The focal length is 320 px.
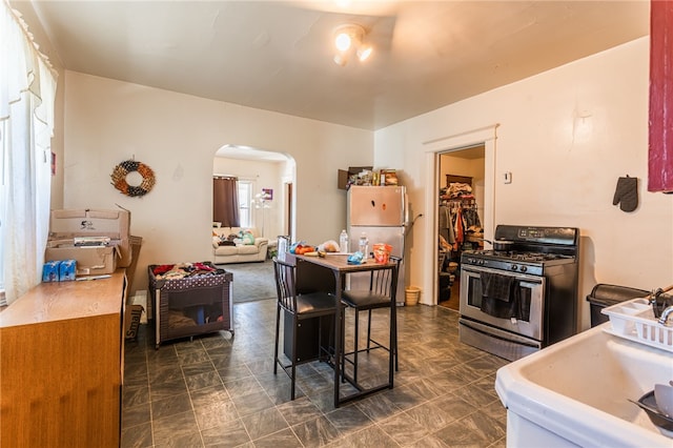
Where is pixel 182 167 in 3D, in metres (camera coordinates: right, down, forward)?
(-1.87, -0.68, 3.82)

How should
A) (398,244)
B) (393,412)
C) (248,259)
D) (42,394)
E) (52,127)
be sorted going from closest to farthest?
(42,394), (393,412), (52,127), (398,244), (248,259)

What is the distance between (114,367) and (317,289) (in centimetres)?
148

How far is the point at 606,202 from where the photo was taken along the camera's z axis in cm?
275

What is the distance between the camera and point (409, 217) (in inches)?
184

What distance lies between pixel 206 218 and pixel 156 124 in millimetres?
1216

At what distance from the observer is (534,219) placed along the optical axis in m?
3.24

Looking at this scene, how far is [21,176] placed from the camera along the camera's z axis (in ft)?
5.84

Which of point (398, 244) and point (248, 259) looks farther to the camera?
point (248, 259)

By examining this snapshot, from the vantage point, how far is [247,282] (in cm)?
565

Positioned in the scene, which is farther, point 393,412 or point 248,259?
point 248,259

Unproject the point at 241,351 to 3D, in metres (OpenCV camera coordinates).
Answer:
(-0.87, 1.17, 2.88)

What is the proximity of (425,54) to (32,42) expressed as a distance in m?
2.74

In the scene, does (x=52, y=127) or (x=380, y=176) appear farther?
(x=380, y=176)

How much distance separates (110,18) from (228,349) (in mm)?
2837

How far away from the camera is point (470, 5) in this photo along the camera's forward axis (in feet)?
6.96

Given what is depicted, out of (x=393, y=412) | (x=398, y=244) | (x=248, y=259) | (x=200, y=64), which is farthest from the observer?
(x=248, y=259)

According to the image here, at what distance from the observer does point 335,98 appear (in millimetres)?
3865

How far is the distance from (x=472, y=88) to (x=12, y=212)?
4.04m

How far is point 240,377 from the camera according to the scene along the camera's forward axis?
7.95 feet

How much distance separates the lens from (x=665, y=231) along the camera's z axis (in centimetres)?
244

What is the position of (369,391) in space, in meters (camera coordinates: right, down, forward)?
(0.23, 1.16, 2.19)

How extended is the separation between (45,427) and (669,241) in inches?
158
